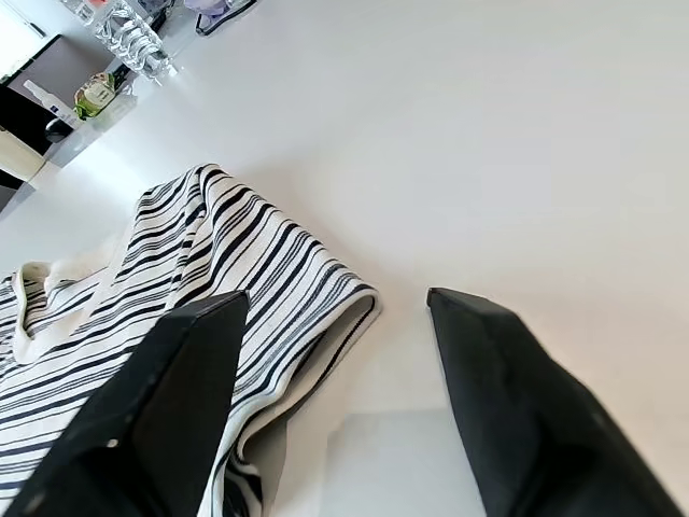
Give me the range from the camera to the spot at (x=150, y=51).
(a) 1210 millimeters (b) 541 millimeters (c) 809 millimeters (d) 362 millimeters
b
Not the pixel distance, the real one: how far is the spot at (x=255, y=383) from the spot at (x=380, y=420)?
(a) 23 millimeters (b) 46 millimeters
b
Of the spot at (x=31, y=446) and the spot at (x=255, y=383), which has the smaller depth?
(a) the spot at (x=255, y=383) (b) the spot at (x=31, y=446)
a
